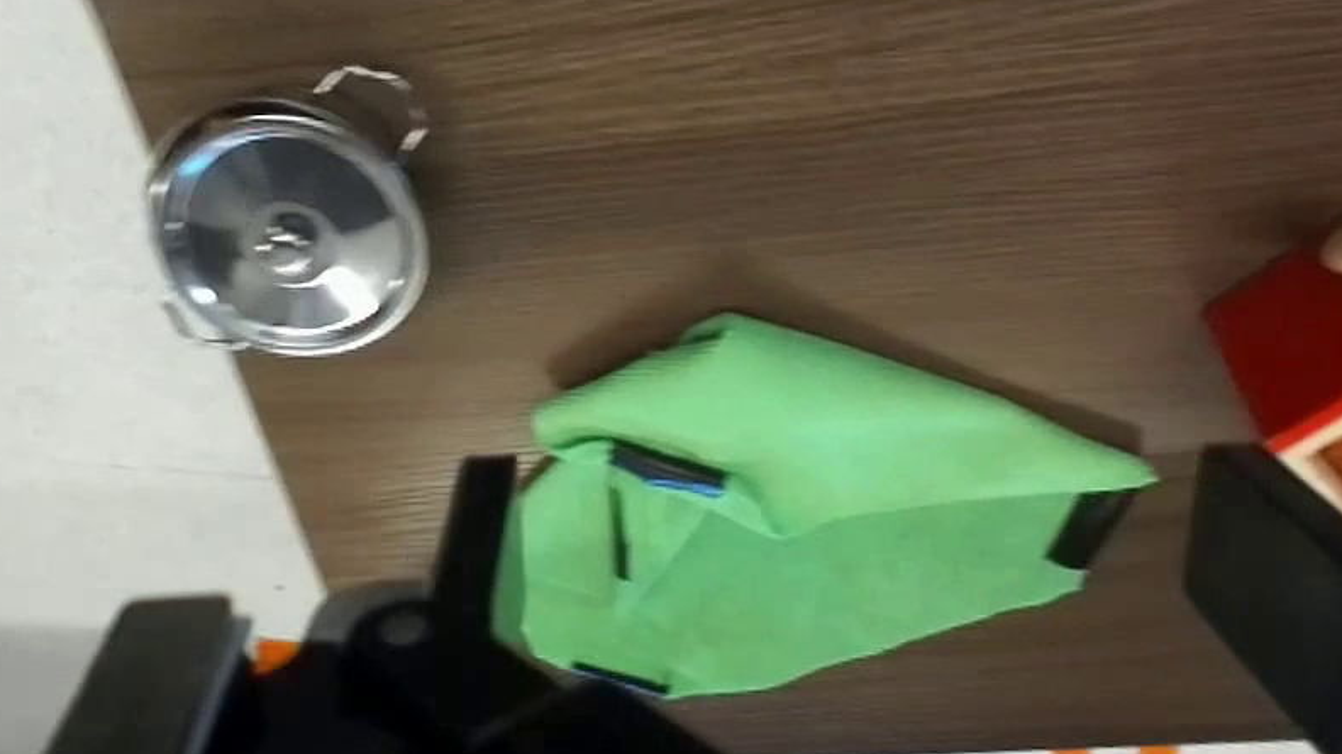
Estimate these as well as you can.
- Give me the range from the camera to the metal pot. (in metres) Format: JSON
- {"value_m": 0.463}
- What width must the gripper clear to close on the metal pot? (in metres) Format: JSON
- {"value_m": 0.101}
- How wide does the green cloth measure? (in metres) Format: JSON
- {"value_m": 0.239}
- Estimate the camera's range to the green cloth. (in metres) Format: JSON
- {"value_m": 0.561}
